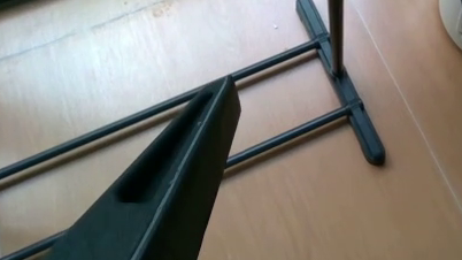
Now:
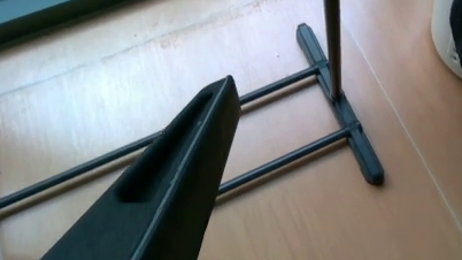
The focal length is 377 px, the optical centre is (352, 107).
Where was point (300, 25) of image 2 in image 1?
out of view
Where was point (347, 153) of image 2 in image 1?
[348, 132]
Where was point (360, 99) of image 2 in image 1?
[361, 72]
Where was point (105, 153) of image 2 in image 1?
[98, 128]
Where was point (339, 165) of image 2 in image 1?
[339, 143]
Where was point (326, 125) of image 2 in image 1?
[326, 103]
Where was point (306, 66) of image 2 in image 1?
[306, 39]
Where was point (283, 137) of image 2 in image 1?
[281, 114]
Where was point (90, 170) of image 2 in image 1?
[83, 145]
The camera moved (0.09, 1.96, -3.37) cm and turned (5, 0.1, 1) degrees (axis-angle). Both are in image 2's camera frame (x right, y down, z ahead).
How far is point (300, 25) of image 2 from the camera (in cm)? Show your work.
Same point in image 1: out of view, so can't triangulate
Depth ~ 85.5 cm
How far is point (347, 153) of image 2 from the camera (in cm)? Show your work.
Same point in image 1: (348, 132)
Lens distortion: small
With the camera's turn undone = (348, 132) rotated by (-5, -0.1, -1) degrees = (348, 165)
Disparity in y = 165 - 153 = 12 px
Pixels from centre = 165 - 107 = 58 px
Depth = (focal length * move down - pixels from centre * move ahead) / disparity = (377 * 1.96 - 58 * (-3.37)) / 12 = (738.92 - (-195.46)) / 12 = 934.38 / 12 = 77.9 cm
